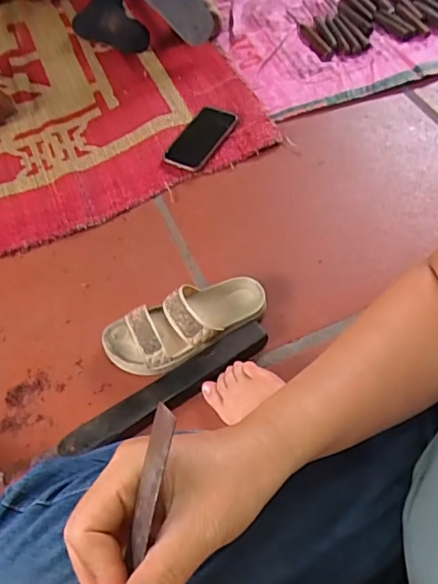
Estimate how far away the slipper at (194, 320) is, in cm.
69.8
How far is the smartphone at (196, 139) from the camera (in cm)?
91.8
